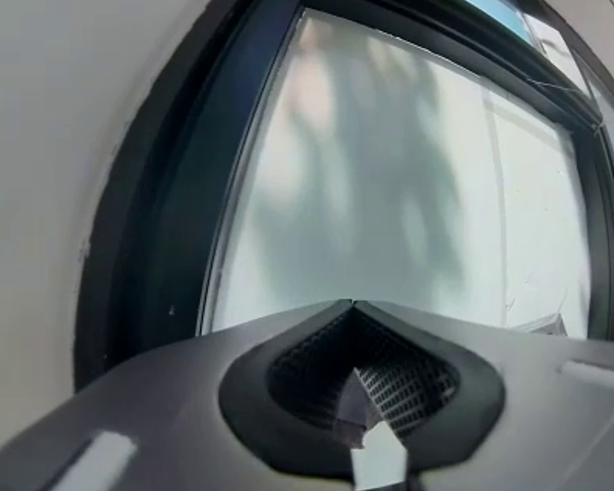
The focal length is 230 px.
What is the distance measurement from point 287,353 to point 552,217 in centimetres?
57.8

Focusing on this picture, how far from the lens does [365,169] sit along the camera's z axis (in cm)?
27.6

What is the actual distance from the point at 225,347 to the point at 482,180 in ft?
1.331

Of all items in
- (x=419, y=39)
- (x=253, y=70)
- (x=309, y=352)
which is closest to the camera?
(x=309, y=352)

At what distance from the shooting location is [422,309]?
281mm

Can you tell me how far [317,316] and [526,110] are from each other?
0.642 metres

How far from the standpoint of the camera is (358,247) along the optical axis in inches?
10.69

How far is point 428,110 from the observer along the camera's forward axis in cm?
29.4

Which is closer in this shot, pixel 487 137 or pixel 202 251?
pixel 202 251

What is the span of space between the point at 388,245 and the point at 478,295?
0.553 ft

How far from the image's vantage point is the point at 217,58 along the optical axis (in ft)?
0.598

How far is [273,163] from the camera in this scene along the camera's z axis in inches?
10.25

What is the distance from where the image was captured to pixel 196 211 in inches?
6.53

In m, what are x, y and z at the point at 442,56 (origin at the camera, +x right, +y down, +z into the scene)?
(0.256, -0.355, 0.304)

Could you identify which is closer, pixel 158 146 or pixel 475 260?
pixel 158 146

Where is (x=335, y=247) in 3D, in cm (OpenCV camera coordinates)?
(3.2, 0.2, 26.8)

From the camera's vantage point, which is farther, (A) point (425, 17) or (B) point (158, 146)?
(A) point (425, 17)

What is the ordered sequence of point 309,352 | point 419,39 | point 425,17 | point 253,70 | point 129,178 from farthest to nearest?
point 419,39 → point 425,17 → point 253,70 → point 129,178 → point 309,352

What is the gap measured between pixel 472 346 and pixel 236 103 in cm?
21.7

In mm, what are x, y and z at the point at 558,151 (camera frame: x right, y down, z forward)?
(631, -199, 353)

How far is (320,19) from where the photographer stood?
0.273 metres

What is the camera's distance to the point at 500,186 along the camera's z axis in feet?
1.018

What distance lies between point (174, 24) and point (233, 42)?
6.6 centimetres
